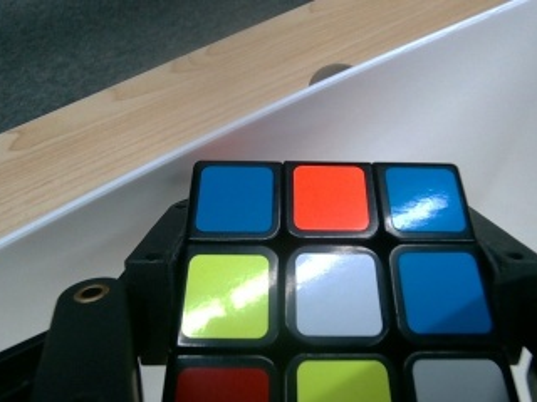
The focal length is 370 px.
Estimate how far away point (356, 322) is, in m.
0.067
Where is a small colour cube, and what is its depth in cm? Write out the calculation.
Location: (230, 287)
Opposite edges: (227, 247), (227, 345)
Size in the image = 345 - 247 = 98 px
Actual size ≈ 1.9 cm
Distance = focal length × actual size / size in the image = 370 × 1.9 / 98 = 7.2 cm
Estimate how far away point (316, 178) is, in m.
0.081
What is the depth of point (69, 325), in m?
0.058
